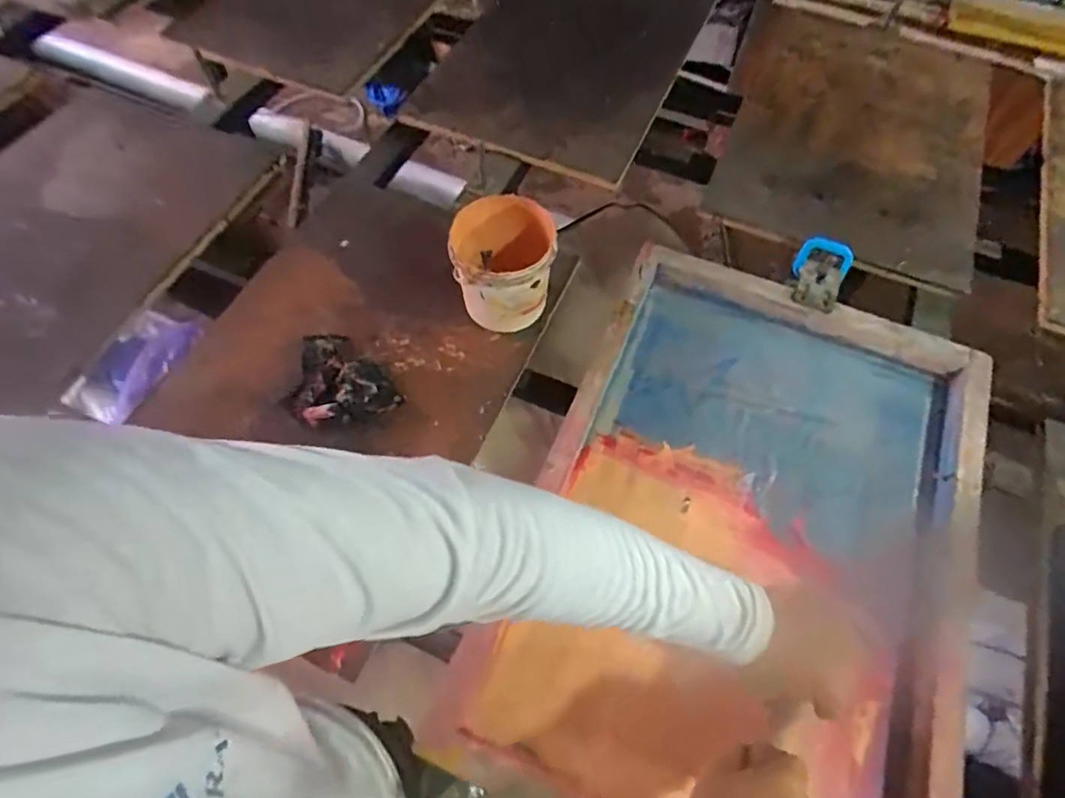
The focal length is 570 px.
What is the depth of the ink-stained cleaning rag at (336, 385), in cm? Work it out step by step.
Endpoints: (282, 400), (404, 400)
True size: about 14.9 cm
Apparent size = 404 - 282 = 122 px
Distance = focal length * true size / apparent size = 570 * 14.9 / 122 = 69.6 cm
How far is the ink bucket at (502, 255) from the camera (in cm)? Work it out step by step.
Endpoints: (502, 194), (502, 333)
True size: about 17.4 cm
Apparent size = 333 - 194 = 139 px
Distance = focal length * true size / apparent size = 570 * 17.4 / 139 = 71.4 cm
